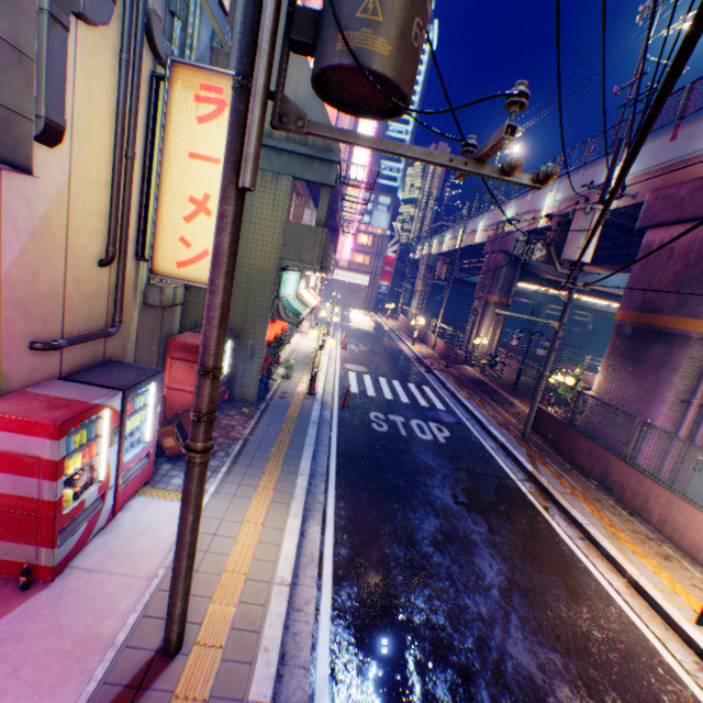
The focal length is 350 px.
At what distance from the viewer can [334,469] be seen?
8.35 m

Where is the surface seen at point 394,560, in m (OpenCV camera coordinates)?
(0.73, 3.54, 5.95)

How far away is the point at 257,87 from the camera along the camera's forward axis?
2.55m

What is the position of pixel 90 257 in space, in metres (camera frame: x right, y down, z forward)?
(-3.75, -1.35, 5.05)

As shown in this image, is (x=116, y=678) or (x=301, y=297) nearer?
(x=116, y=678)

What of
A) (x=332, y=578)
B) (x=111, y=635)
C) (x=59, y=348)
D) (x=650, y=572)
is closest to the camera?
(x=111, y=635)

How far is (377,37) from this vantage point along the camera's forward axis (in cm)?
235

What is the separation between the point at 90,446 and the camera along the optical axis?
4637 millimetres

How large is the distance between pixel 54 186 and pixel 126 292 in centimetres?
212

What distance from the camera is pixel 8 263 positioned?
12.6ft

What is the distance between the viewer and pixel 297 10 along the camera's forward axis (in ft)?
8.42

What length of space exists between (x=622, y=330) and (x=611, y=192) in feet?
42.8

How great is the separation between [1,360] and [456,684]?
6523 millimetres

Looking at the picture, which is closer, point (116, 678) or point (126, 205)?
point (116, 678)

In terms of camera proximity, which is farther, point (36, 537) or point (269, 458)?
point (269, 458)

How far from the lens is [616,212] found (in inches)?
625

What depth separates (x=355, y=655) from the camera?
4312 millimetres

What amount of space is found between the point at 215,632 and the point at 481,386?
680 inches

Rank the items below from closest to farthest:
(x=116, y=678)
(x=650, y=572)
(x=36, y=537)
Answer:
(x=116, y=678) < (x=36, y=537) < (x=650, y=572)

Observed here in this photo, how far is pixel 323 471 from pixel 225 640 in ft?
14.0

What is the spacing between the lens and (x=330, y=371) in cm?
1662

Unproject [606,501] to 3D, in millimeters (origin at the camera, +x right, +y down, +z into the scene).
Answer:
(6681, 3922, 9195)

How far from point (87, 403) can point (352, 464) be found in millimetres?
5931
